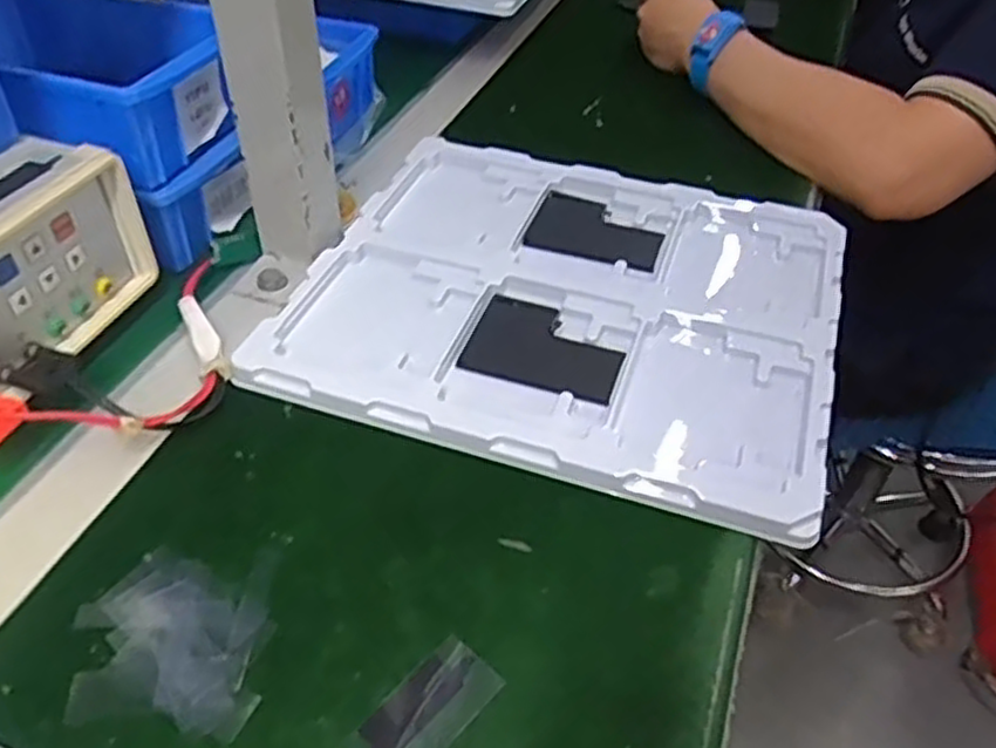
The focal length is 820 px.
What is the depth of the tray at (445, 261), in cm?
51.2
